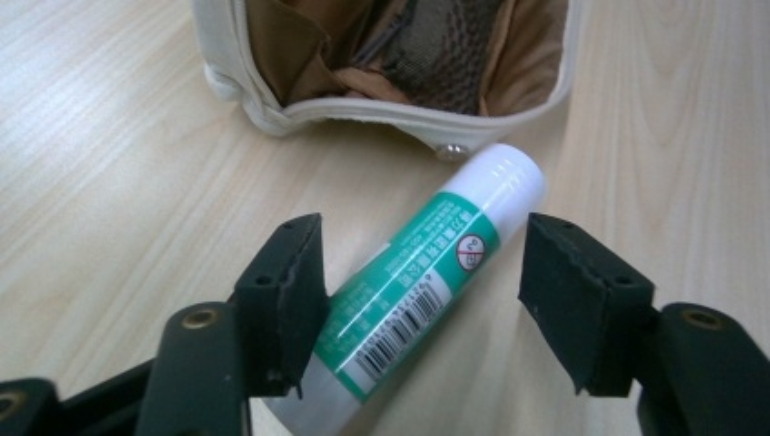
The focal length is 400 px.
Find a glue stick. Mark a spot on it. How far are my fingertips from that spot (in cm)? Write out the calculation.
Where the fingertips would meet: pixel (418, 244), depth ≈ 11.4 cm
Glue stick: pixel (427, 273), depth ≈ 9.5 cm
Ahead = object depth - fingertip depth = 9.5 - 11.4 = -1.9 cm
Right of the fingertips ≈ 0.1 cm
Down from the fingertips ≈ 0.6 cm
Distance = √(ahead² + right² + down²) = √((-1.9)² + 0.1² + 0.6²) = 2.0 cm
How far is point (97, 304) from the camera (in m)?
0.12
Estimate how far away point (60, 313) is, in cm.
12.3
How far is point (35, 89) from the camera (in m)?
0.17
